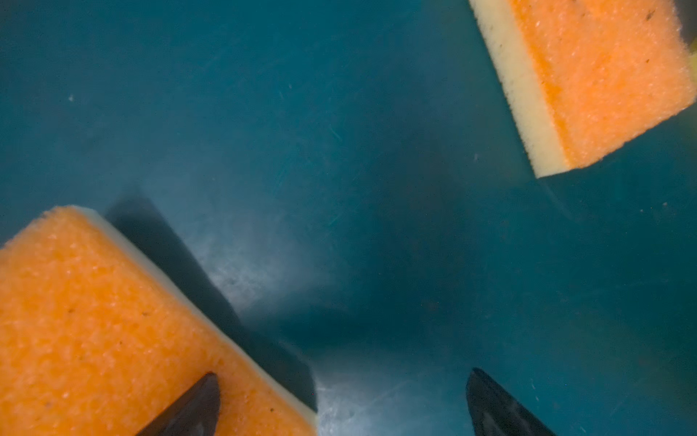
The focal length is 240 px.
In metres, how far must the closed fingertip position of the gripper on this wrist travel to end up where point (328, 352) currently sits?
0.014

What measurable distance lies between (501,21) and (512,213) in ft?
0.250

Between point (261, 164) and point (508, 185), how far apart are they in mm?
115

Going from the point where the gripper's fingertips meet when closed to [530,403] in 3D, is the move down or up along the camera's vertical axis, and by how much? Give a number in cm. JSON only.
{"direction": "down", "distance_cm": 2.5}

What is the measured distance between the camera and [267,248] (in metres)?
0.101

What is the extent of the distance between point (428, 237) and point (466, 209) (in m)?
0.023

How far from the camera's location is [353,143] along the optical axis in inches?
4.17

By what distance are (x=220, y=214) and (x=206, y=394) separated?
6.0cm

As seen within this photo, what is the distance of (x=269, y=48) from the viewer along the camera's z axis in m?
0.100

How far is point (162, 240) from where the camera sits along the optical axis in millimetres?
96

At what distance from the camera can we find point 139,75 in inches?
3.68

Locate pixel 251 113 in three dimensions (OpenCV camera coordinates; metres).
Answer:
(-0.038, -0.049, 0.100)

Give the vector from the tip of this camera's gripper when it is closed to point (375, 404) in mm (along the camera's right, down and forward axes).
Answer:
(16, 17, 16)

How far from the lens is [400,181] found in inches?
4.31

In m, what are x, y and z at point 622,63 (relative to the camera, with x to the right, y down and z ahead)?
(0.115, -0.069, 0.101)

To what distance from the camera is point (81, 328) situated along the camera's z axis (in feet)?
0.258

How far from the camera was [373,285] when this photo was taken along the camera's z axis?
108mm

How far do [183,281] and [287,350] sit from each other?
0.162 ft

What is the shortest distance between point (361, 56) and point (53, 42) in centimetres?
11.4

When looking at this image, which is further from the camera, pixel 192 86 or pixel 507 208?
pixel 507 208

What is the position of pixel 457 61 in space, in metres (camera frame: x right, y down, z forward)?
(0.053, -0.077, 0.111)

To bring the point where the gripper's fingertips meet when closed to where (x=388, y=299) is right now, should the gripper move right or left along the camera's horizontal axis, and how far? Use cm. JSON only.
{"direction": "right", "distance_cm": 2.1}

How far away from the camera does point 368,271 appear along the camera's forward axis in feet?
0.352
